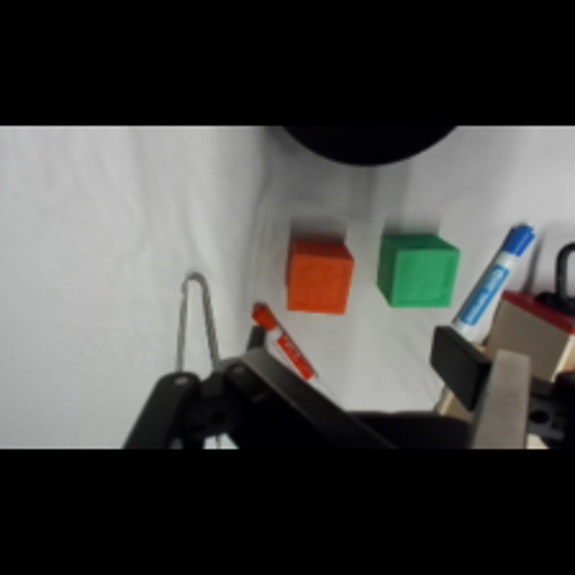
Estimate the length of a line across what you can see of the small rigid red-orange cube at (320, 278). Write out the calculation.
Physical span ≈ 5.6 cm
Edge pixels: (289, 275), (351, 281)
Span in pixels = √((351 - 289)² + (281 - 275)²) = 62 px
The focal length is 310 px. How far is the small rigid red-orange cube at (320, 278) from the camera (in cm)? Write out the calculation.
Distance from the camera = focal length × physical span / span in pixels = 310 × 5.6 / 62 = 28.0 cm
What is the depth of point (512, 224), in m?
0.314
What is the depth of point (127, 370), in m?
0.385
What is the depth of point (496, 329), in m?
0.350
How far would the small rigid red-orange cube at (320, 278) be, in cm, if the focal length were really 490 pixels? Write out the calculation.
Distance from the camera = focal length × physical span / span in pixels = 490 × 5.6 / 62 = 44.3 cm
